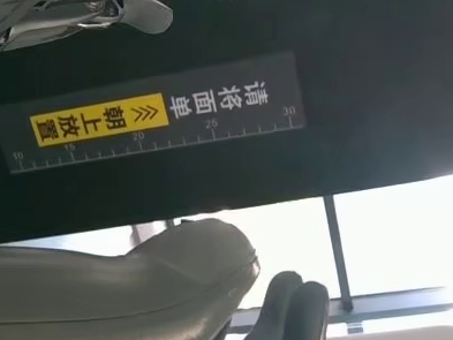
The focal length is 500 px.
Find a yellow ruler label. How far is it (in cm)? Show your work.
Position in the image: (153, 114)
Opposite edges: (34, 132), (165, 108)
Apparent size = √((165 - 34)² + (132 - 108)²) = 133 px
Real size ≈ 8.6 cm
Depth = focal length × real size / apparent size = 500 × 8.6 / 133 = 32.3 cm
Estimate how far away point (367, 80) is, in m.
0.274
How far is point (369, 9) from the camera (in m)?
0.264
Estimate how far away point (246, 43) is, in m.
0.279
